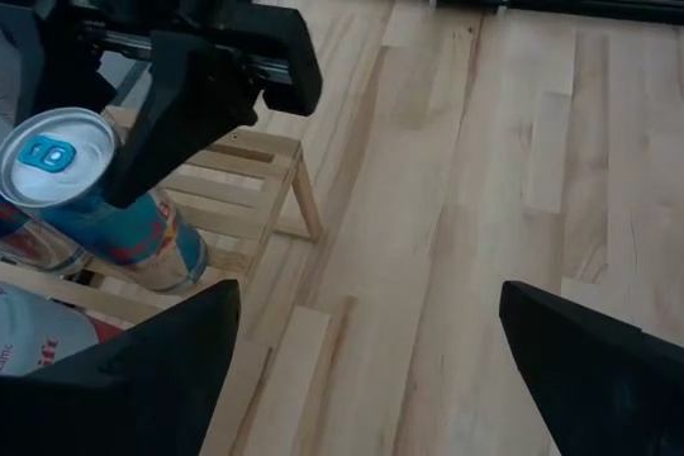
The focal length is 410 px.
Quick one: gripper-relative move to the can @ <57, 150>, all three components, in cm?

left 13.5 centimetres / up 2.8 centimetres / forward 8.3 centimetres

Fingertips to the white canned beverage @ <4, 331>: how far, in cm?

16.2 centimetres

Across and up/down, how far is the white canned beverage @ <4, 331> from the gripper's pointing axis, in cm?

left 15.0 centimetres / down 4.1 centimetres

